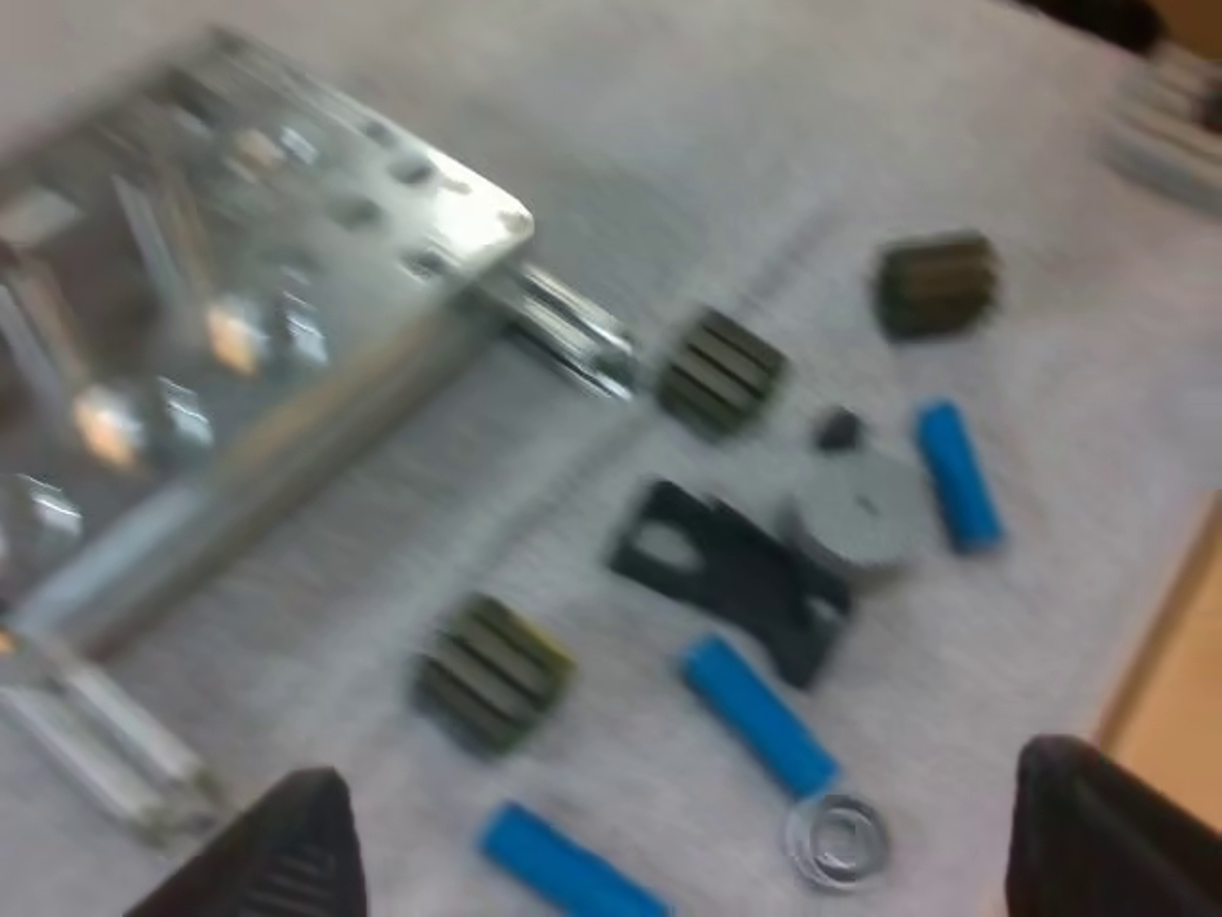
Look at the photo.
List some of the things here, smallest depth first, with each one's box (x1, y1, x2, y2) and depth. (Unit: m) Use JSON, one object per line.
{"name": "blue cylinder", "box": [481, 802, 672, 917], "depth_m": 0.347}
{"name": "gray cylindrical part", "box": [0, 688, 166, 842], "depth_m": 0.350}
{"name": "metal ring", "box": [785, 795, 890, 894], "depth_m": 0.369}
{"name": "blue cylinder", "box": [682, 636, 838, 799], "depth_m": 0.384}
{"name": "small black part", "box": [609, 481, 852, 688], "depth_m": 0.402}
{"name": "gray cylindrical part", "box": [783, 451, 930, 583], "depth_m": 0.403}
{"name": "silver metal tray", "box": [0, 32, 634, 646], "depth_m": 0.406}
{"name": "blue cylinder", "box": [915, 401, 1004, 554], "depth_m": 0.423}
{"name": "small black part", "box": [815, 407, 865, 453], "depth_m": 0.442}

